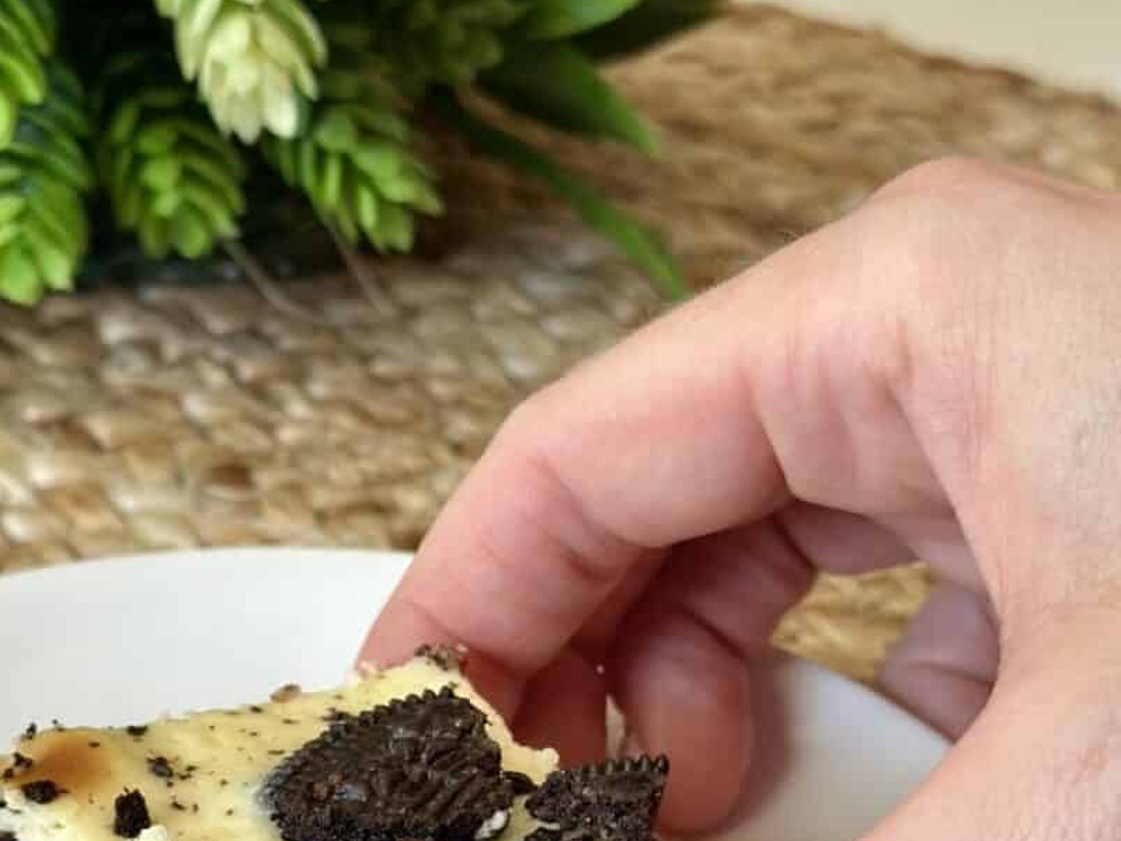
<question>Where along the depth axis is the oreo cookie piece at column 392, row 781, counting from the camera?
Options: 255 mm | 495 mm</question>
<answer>255 mm</answer>
